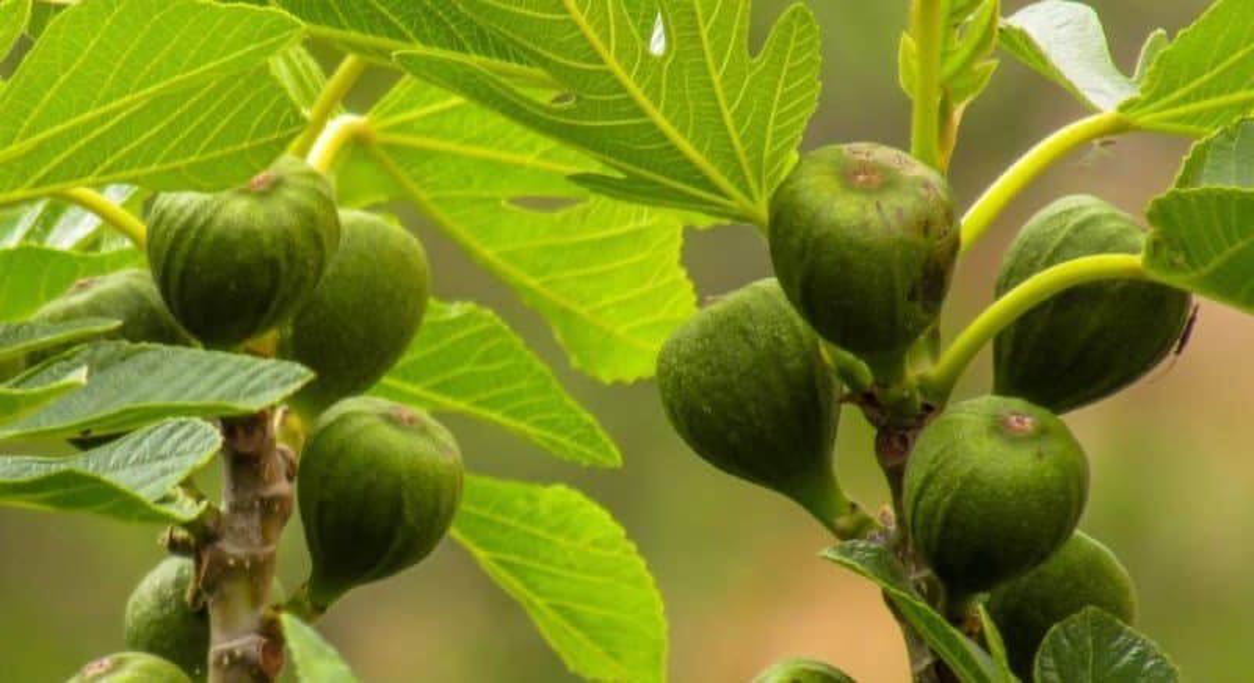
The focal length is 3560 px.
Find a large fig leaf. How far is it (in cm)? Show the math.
Pixel: (532, 224)
Edge pixels: (375, 108), (673, 328)
Size in the image = √((673 − 375)² + (328 − 108)²) = 370 px
Real size ≈ 8.5 cm
Distance from the camera = focal length × real size ÷ size in the image = 3560 × 8.5 ÷ 370 = 81.8 cm
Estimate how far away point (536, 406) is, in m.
0.78
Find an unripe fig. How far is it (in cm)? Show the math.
Pixel: (754, 395)
Edge pixels: (707, 307), (826, 520)
Size in the image = √((826 − 707)² + (520 − 307)²) = 244 px
Real size ≈ 4.5 cm
Distance from the camera = focal length × real size ÷ size in the image = 3560 × 4.5 ÷ 244 = 65.7 cm
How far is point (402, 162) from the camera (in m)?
0.79
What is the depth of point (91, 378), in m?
0.62
